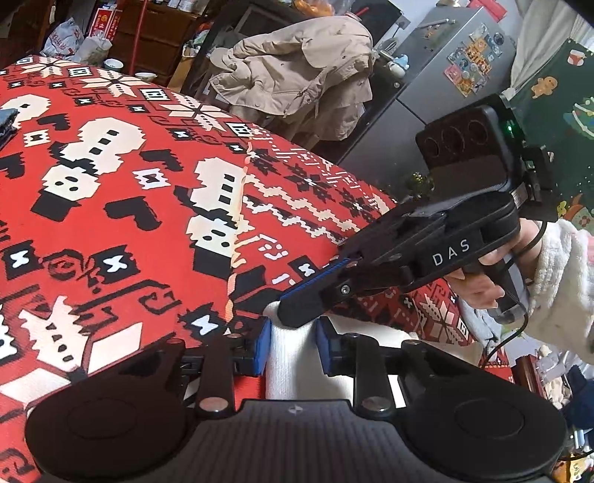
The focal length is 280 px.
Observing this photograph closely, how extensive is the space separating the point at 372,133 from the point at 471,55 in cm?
75.1

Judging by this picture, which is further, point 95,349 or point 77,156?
point 77,156

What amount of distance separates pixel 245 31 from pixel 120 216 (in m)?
1.652

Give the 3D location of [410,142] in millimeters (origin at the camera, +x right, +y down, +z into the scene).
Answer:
(632, -652, 1343)

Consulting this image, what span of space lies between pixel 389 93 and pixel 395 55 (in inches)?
12.94

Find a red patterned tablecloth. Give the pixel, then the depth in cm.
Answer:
(111, 186), 17.2 cm

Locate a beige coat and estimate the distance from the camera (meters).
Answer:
(297, 74), 0.721 meters

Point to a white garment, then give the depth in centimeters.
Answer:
(288,364), 14.7 centimeters

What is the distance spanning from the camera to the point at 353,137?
1.398 meters

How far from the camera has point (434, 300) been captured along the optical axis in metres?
0.347

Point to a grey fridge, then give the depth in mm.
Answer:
[446,74], 1021 mm

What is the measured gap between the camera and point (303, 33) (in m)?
0.665

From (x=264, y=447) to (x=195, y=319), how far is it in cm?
12.4

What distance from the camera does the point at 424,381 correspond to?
0.230 ft

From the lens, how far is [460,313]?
373 mm

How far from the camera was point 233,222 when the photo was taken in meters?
0.225

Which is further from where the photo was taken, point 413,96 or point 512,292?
point 413,96

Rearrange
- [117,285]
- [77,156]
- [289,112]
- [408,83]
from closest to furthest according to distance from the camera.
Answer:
1. [117,285]
2. [77,156]
3. [289,112]
4. [408,83]

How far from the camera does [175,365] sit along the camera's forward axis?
0.256 feet

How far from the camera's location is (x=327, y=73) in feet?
2.200

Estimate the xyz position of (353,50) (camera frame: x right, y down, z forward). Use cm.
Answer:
(16.8, -61.1, 62.6)
